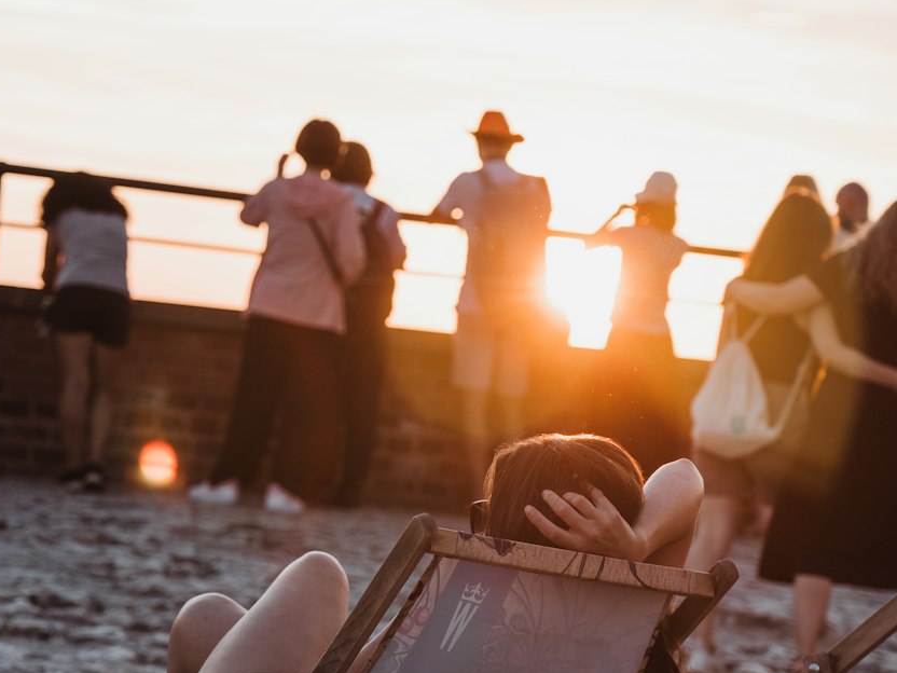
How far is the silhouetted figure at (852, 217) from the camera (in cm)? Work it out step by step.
Endpoints: (848, 182), (849, 245)
Actual span ≈ 32.8 cm
Span in the image = √((849 - 848)² + (245 - 182)²) = 63 px
Focal length ≈ 2130 px
Distance = focal length · actual span / span in the image = 2130 · 32.8 / 63 = 1109.0 cm
